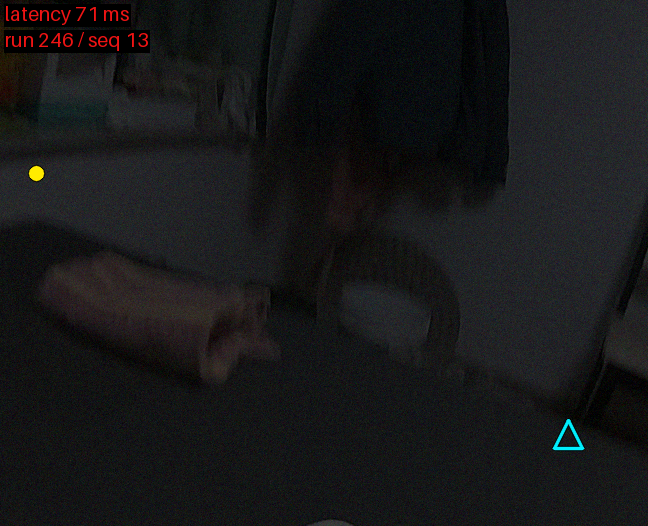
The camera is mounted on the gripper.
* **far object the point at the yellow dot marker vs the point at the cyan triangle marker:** the point at the yellow dot marker
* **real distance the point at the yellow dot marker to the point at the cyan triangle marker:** 0.96 m
